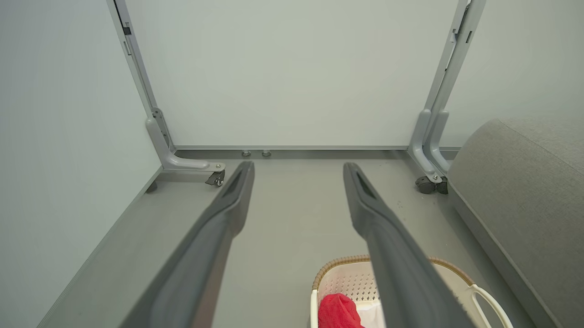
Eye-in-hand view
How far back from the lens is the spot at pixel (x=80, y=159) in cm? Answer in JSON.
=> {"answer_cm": 45.2}
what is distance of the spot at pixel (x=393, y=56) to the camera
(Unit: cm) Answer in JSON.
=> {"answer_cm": 69.5}
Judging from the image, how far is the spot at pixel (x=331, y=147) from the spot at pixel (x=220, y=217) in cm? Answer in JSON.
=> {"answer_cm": 82.5}
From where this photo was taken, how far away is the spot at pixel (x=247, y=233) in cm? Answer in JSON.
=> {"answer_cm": 64.2}
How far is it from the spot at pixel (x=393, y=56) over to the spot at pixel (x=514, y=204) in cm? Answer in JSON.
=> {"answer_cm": 50.8}
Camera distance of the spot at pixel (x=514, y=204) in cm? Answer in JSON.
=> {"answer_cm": 44.7}
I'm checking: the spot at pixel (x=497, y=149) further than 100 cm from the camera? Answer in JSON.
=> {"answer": false}
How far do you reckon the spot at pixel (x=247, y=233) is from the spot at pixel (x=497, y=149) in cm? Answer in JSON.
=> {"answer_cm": 66.9}
